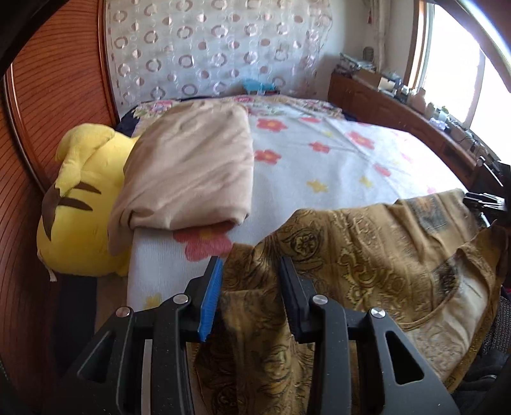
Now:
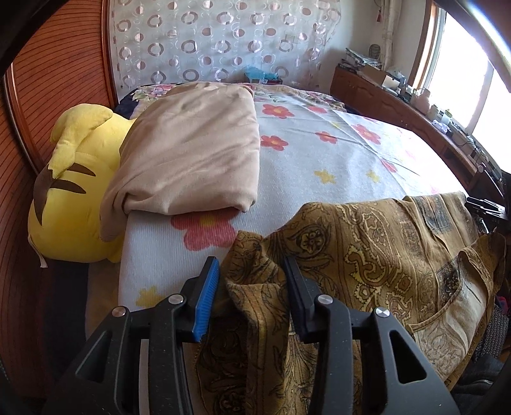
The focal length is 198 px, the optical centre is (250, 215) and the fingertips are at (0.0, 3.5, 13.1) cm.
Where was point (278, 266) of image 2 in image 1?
[269, 271]
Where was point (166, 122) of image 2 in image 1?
[165, 142]
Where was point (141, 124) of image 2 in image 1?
[142, 146]
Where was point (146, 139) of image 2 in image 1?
[147, 160]
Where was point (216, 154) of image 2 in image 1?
[212, 171]
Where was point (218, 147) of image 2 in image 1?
[214, 165]
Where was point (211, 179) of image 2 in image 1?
[208, 195]
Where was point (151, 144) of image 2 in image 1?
[152, 164]
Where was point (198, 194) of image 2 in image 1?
[196, 210]
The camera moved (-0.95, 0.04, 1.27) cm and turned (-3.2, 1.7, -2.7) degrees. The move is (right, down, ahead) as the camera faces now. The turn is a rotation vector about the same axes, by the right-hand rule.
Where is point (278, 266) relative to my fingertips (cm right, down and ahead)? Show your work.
In image 1: (269, 271)
Lens distortion: small
With the camera's turn undone = (269, 271) rotated by (3.2, -1.7, 2.7) degrees = (261, 260)
Parallax in x = 261 - 278 = -17 px
Pixels from centre = 261 - 250 = 11 px
Depth = (focal length * move right - pixels from centre * move ahead) / parallax = (198 * (-0.95) - 11 * 1.27) / (-17) = (-188.1 - 13.97) / (-17) = -202.07 / (-17) = 11.9 cm
Right of the camera = (x - centre x) * depth / focal length = (278 - 250) * 11.9 / 198 = 1.7 cm
Down from the camera = (y - centre y) * depth / focal length = (266 - 215) * 11.9 / 198 = 3.1 cm
Offset = (right, down, depth) - fingertips = (1.7, 3.1, 11.9) - (0.0, 3.5, 13.1) = (1.7, -0.4, -1.2) cm
Between the fingers? yes
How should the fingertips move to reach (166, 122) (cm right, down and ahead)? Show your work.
In image 1: (165, 142)
Lens distortion: too large to triangulate
Depth by eye ~ 17.8 cm
Right of the camera ~ -8.8 cm
Down from the camera ~ -9.8 cm
Offset = (right, down, depth) - fingertips = (-8.8, -9.8, 17.8) - (0.0, 3.5, 13.1) = (-8.8, -13.3, 4.7) cm
Between the fingers? no
